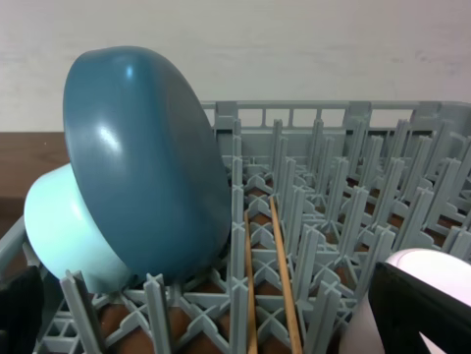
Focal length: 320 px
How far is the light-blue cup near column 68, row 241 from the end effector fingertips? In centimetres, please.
around 16.2 cm
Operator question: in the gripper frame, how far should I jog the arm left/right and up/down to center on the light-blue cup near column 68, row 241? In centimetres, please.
9.9 cm to the left, 6.4 cm down
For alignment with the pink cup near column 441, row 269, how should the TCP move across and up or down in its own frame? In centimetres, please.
13.0 cm to the right, 5.0 cm down
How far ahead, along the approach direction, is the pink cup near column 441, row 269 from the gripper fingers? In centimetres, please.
around 6.8 cm
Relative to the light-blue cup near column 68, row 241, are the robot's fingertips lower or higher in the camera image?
lower
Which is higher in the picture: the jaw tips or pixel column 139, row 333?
the jaw tips
